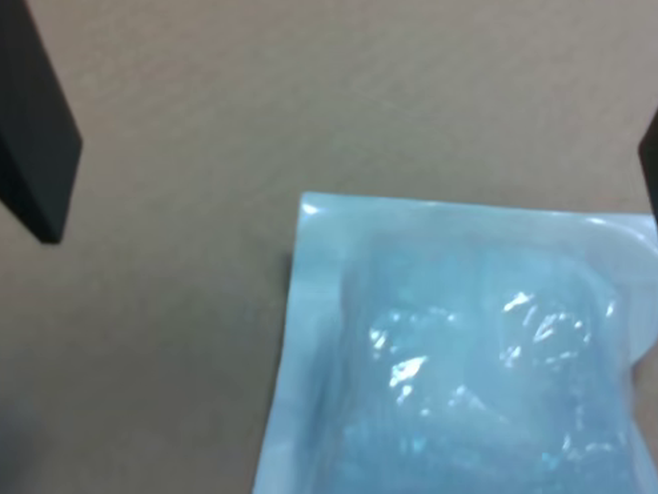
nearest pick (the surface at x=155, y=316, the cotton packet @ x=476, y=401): cotton packet @ x=476, y=401
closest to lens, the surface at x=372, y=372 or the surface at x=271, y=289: surface at x=372, y=372
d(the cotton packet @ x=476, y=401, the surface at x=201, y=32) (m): 0.15
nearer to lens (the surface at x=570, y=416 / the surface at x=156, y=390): surface at x=570, y=416
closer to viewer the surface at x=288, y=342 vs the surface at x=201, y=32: surface at x=288, y=342
